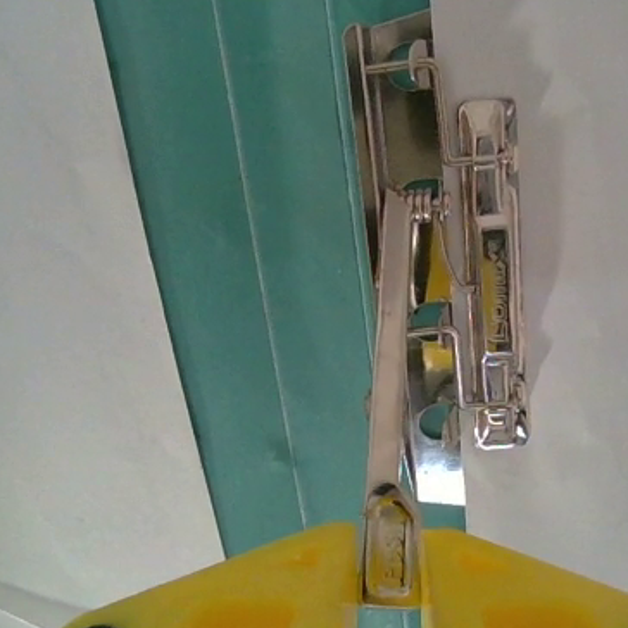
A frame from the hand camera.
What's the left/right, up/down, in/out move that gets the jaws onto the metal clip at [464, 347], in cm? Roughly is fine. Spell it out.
Right one centimetre, then up one centimetre, then forward five centimetres.
